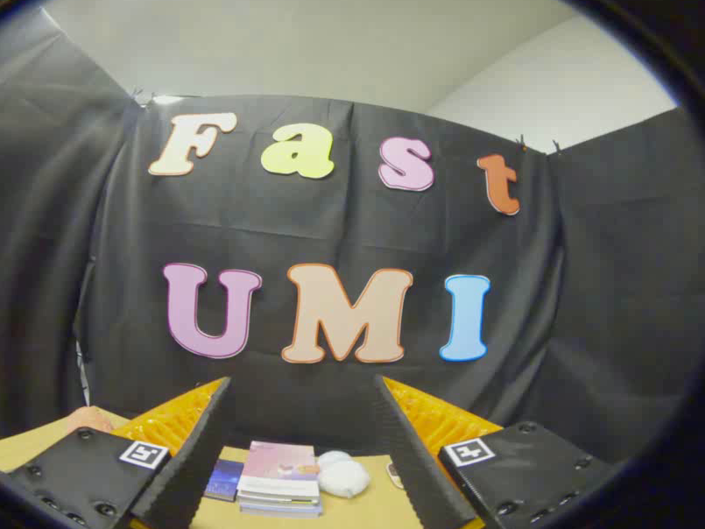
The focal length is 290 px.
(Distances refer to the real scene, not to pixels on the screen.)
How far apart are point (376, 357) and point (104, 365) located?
0.897 meters

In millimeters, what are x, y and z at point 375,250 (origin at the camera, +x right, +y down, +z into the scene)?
(68, -49, 849)

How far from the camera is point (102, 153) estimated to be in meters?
0.682

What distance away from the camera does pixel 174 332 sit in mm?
709

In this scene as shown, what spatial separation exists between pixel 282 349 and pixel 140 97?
147.2 cm

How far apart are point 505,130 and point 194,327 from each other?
1.620 m

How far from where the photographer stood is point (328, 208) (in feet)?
2.804

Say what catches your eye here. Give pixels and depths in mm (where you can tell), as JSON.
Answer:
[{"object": "dark blue book", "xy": [225, 479], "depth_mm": 410}, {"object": "tan table", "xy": [350, 523]}]

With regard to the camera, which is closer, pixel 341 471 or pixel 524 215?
pixel 341 471

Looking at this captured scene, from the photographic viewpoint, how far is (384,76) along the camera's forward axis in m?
1.461

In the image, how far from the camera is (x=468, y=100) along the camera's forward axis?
136.7 cm

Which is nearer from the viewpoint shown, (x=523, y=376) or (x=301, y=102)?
(x=523, y=376)

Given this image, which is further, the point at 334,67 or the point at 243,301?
the point at 334,67

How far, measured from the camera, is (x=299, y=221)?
83.8 centimetres

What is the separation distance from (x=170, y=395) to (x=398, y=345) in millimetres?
730

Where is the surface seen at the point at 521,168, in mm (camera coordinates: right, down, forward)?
(712, -450, 980)

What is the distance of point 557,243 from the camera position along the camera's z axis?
901 millimetres

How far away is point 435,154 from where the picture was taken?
3.160 ft
